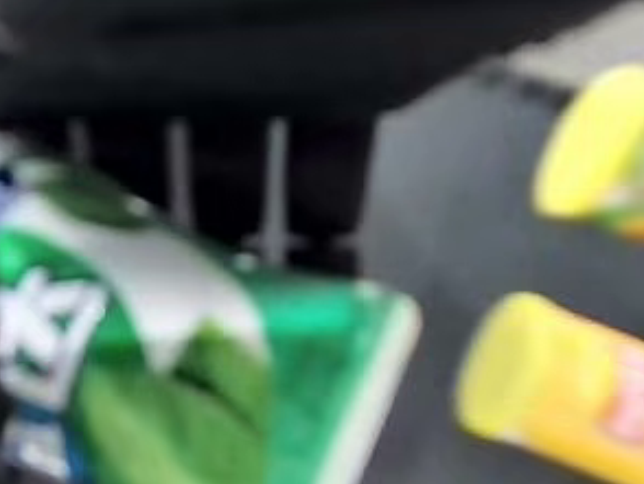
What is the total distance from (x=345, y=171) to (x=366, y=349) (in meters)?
0.048

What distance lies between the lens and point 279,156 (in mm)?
124

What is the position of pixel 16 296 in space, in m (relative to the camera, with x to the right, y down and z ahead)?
(-0.046, 0.008, 0.094)

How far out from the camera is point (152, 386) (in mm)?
92

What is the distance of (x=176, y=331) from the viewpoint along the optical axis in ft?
0.312

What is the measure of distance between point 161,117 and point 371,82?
0.113ft

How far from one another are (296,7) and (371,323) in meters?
0.047

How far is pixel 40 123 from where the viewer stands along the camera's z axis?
0.106 m

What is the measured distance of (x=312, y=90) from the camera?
7.6 cm

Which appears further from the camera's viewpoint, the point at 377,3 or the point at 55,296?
the point at 55,296

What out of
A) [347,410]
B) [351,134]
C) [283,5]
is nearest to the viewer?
[283,5]

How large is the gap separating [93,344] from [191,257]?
0.80 inches

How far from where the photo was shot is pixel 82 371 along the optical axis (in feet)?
0.308

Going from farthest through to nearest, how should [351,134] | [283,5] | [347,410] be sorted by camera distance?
[351,134], [347,410], [283,5]

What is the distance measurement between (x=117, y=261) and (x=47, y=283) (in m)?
0.011

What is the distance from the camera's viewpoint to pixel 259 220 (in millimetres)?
131

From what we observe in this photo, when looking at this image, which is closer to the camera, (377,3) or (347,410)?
(377,3)

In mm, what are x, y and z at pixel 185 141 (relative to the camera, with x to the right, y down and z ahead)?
(-25, -18, 117)

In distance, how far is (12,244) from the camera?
96 mm

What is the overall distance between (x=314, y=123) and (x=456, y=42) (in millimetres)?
48

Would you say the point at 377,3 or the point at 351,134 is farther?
the point at 351,134

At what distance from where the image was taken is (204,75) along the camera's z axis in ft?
0.221

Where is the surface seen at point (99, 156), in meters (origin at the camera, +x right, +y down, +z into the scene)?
(-0.040, -0.016, 0.115)
